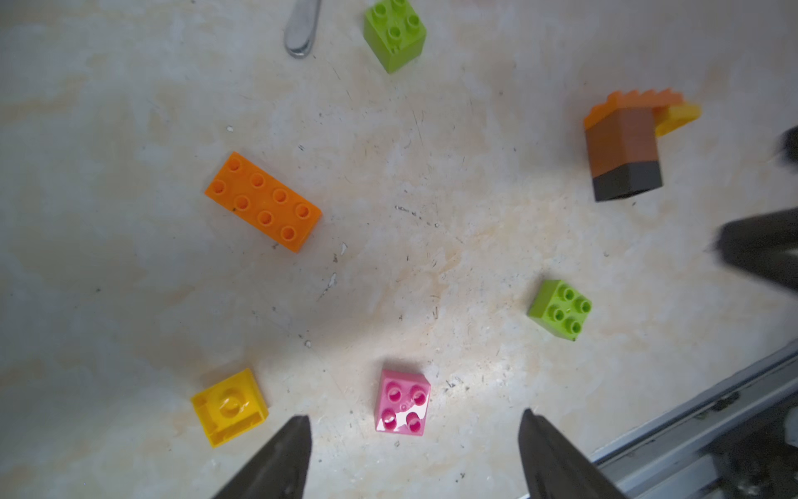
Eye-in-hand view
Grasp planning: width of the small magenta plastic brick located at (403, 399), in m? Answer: That'd be about 0.032 metres.
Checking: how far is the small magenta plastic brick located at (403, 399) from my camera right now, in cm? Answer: It's 17.6 centimetres away.
